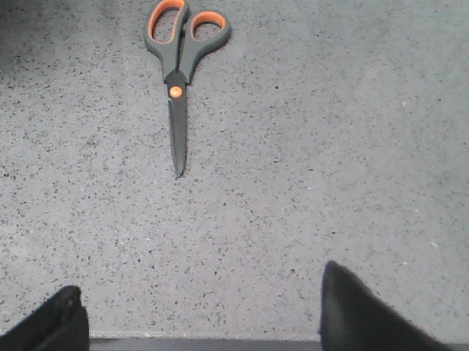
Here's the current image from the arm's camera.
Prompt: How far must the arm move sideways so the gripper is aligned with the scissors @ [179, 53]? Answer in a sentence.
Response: The lateral shift required before the jaws line up with the scissors @ [179, 53] is 2.3 cm to the left.

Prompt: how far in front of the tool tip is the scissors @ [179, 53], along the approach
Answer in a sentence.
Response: To be level with the scissors @ [179, 53], the gripper must still advance 30.2 cm.

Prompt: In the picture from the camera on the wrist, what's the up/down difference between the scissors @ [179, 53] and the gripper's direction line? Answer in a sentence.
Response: The gripper-frame vertical offset from the gripper line to the scissors @ [179, 53] comes out to 5.7 cm up.

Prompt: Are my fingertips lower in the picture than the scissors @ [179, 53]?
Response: Yes.

